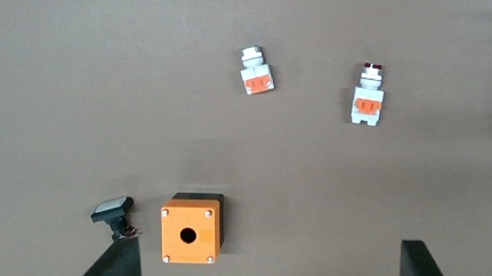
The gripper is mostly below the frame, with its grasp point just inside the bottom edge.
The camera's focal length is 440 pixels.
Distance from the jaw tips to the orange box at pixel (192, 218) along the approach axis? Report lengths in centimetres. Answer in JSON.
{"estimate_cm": 40.7}
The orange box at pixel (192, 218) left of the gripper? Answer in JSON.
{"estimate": true}
